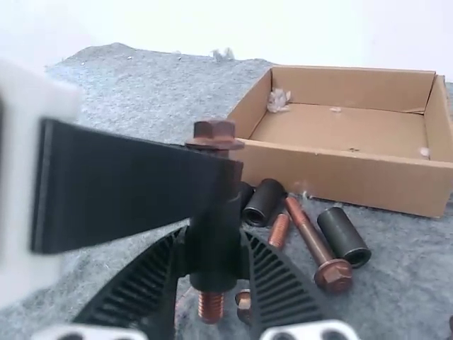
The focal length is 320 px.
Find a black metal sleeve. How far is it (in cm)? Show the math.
Pixel: (348, 246)
Edge pixels: (330, 246), (356, 230)
Size in pixels = sqrt((356 - 330)^2 + (246 - 230)^2) = 31 px
Real size: about 1.8 cm
Distance = focal length * real size / size in pixels = 320 * 1.8 / 31 = 18.6 cm
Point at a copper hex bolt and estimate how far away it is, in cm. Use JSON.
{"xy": [334, 273], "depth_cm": 16.8}
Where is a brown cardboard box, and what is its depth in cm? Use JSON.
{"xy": [356, 155], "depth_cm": 19.2}
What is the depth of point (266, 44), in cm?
46.1
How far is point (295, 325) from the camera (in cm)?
7.9
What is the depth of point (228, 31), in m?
0.485
